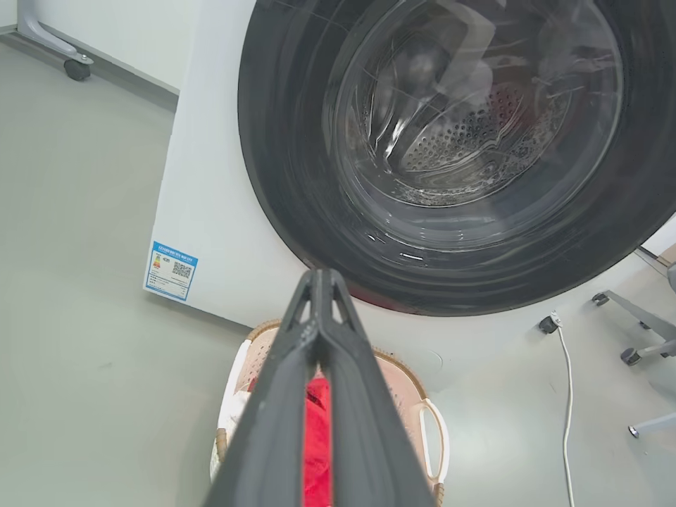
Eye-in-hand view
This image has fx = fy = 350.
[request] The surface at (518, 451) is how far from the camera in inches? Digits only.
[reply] 29.9
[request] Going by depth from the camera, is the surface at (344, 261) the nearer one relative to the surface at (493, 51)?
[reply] No.
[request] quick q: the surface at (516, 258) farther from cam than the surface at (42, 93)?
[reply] No.
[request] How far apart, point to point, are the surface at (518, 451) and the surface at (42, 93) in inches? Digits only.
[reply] 57.2
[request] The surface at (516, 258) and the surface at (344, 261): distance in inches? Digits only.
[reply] 8.9
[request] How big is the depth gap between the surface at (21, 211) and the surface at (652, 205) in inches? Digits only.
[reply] 7.0
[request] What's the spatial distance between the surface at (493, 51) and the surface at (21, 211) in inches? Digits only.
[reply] 30.3
